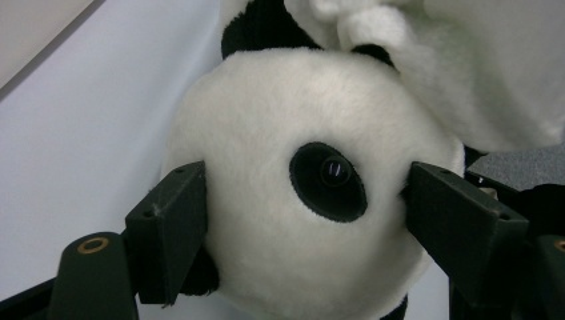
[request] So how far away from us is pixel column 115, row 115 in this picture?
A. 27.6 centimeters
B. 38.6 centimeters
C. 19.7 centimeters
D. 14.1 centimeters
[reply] C. 19.7 centimeters
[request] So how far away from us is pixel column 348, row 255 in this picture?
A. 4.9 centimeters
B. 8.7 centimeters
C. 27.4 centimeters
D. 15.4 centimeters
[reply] B. 8.7 centimeters
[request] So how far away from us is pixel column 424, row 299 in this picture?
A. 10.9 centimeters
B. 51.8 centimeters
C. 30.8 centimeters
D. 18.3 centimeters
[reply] D. 18.3 centimeters
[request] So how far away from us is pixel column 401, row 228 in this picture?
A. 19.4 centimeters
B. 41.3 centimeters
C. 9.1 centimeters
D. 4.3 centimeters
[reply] C. 9.1 centimeters
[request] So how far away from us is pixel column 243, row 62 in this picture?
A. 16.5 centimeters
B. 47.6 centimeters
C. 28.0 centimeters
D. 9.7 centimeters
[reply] D. 9.7 centimeters
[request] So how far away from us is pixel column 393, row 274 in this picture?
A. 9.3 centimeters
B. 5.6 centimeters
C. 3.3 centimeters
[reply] A. 9.3 centimeters
